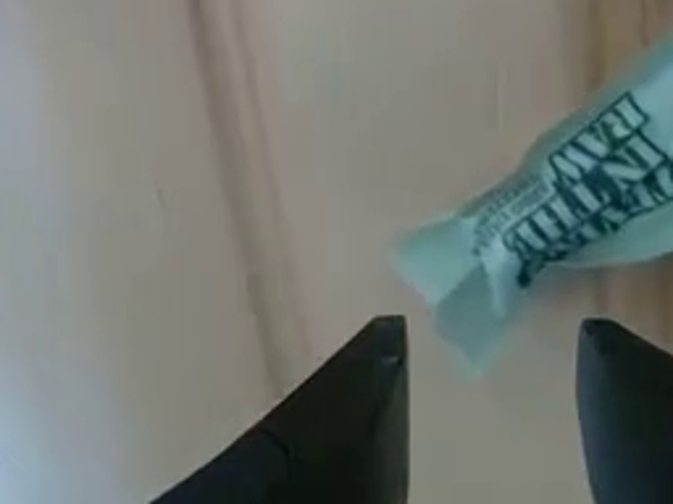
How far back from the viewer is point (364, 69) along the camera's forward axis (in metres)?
0.129

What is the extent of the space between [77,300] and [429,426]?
65 millimetres

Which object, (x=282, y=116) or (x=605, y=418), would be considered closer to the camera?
(x=605, y=418)

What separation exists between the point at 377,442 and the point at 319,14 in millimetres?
75

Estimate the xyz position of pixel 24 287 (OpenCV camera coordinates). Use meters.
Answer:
(-0.055, 0.006, 0.158)

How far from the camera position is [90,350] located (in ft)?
0.515

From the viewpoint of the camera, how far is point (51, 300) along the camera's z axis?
0.514ft

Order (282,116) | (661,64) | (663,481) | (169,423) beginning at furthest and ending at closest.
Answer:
(169,423) > (282,116) > (661,64) > (663,481)

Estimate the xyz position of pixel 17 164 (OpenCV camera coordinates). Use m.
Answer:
(-0.054, -0.015, 0.151)

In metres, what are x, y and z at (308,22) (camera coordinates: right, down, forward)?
(-0.004, -0.035, 0.129)

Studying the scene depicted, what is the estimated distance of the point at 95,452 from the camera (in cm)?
16.3

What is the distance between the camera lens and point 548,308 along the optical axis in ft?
0.425

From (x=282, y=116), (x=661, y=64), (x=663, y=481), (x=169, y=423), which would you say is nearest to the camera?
(x=663, y=481)

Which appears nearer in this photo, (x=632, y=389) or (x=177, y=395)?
(x=632, y=389)

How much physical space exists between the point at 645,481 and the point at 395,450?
0.025 metres

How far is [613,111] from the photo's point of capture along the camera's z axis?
115mm

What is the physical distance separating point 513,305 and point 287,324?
0.038 metres

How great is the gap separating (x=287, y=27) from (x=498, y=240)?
46mm

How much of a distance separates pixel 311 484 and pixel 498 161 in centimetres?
7.3

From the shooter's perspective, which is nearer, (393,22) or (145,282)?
(393,22)

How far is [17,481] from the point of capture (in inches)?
6.69

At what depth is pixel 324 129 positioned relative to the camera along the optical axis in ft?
0.436

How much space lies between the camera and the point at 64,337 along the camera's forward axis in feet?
0.518
